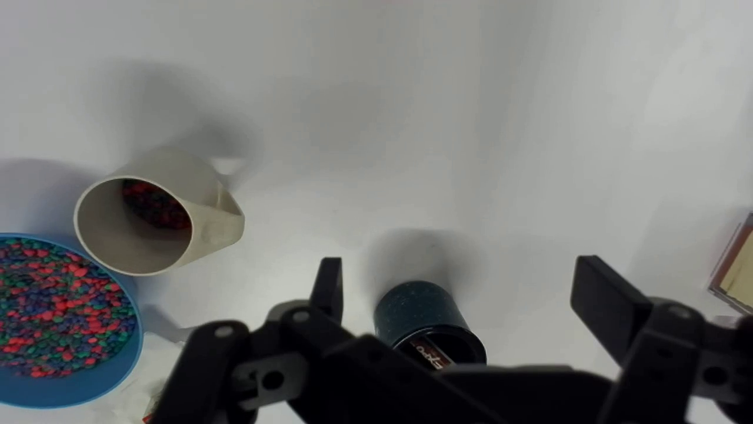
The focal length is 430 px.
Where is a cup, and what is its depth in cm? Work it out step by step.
Location: (139, 249)
Endpoints: (90, 254), (219, 181)
Size in the image = √((219 − 90)² + (254 − 181)²) = 148 px
Actual size ≈ 11.8 cm
Distance from the camera = focal length × actual size ÷ size in the image = 430 × 11.8 ÷ 148 = 34.3 cm
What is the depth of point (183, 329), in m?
0.458
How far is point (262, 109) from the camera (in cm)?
39.0
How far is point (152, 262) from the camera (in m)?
0.341
